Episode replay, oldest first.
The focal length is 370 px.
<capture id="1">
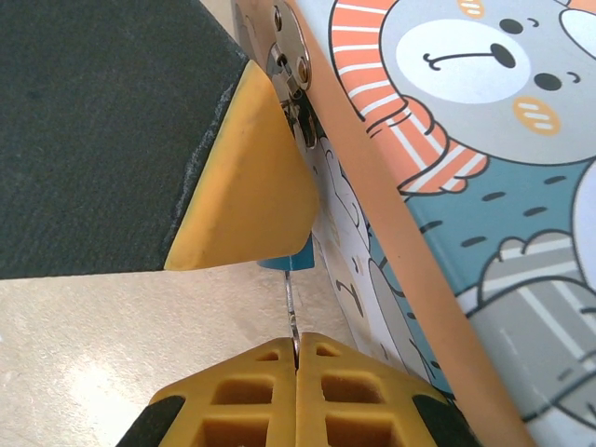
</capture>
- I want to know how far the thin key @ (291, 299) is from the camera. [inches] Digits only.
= 5.4
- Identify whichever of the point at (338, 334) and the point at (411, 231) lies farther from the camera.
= point at (338, 334)
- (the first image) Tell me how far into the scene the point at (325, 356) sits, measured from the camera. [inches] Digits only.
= 3.1
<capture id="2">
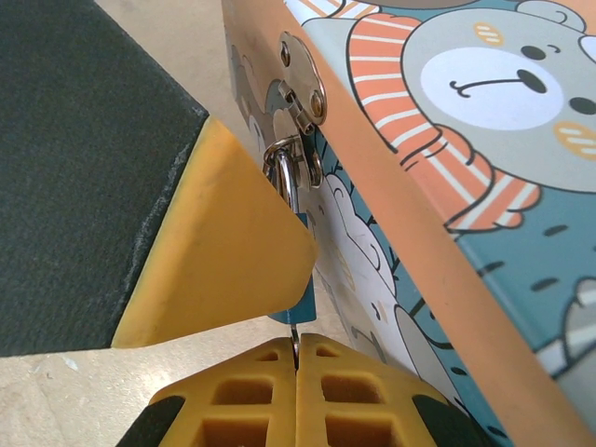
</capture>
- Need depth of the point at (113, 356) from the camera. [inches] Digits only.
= 6.8
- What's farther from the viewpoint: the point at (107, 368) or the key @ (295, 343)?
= point at (107, 368)
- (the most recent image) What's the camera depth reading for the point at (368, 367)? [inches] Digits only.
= 2.9
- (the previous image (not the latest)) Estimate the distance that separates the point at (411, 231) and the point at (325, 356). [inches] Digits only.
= 1.6
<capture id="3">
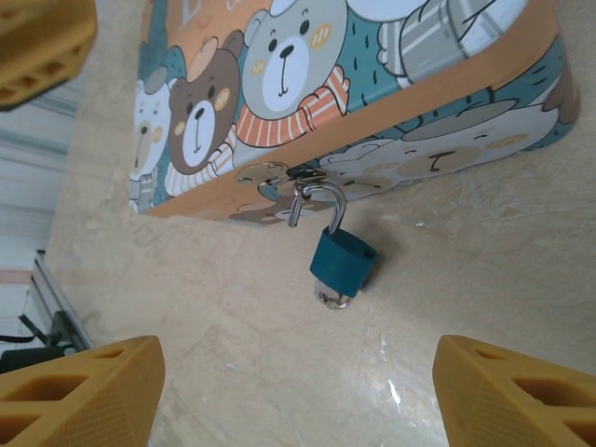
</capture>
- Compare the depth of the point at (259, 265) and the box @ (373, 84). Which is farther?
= point at (259, 265)
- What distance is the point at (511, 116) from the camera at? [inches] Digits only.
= 4.0
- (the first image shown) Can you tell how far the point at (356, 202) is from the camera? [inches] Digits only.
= 2.8
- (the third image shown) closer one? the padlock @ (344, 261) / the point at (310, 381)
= padlock @ (344, 261)
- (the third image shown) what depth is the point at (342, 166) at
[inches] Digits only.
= 5.2
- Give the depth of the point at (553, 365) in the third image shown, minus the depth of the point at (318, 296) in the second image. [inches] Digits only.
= -3.2
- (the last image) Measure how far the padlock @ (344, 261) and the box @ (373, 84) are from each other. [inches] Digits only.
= 3.1
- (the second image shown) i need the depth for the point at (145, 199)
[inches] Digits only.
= 2.0
